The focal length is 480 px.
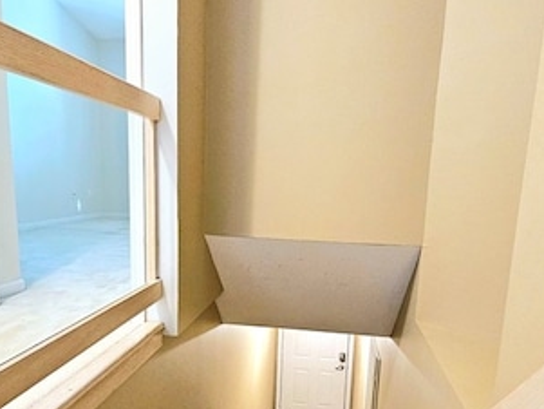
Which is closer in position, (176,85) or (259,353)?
(176,85)

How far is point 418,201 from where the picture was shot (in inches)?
81.8

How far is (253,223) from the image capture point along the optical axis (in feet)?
7.11

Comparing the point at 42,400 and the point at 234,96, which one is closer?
the point at 42,400

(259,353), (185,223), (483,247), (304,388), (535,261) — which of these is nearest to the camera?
(535,261)

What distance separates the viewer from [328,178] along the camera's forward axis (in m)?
2.12

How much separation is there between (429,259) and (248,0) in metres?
1.31

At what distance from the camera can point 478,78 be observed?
1707 millimetres

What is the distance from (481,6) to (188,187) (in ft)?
3.91

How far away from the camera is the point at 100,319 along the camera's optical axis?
1.31m

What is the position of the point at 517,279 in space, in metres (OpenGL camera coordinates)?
(0.55, -0.18, -1.09)

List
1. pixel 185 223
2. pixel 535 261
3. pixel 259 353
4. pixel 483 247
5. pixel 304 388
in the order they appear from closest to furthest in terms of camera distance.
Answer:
pixel 535 261 → pixel 483 247 → pixel 185 223 → pixel 259 353 → pixel 304 388

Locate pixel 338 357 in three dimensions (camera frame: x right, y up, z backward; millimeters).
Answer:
(849, -1986, -5961)

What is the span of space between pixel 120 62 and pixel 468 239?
319cm

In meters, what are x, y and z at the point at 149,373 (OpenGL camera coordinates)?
(-0.45, -0.62, -1.66)

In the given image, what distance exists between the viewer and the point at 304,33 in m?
2.09

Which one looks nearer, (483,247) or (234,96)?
(483,247)

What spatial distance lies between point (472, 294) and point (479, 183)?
36cm

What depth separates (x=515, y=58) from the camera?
1478 mm

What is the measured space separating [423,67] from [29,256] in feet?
7.37

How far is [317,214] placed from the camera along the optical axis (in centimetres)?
213

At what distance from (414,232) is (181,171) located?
102 centimetres

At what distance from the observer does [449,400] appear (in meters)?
1.60
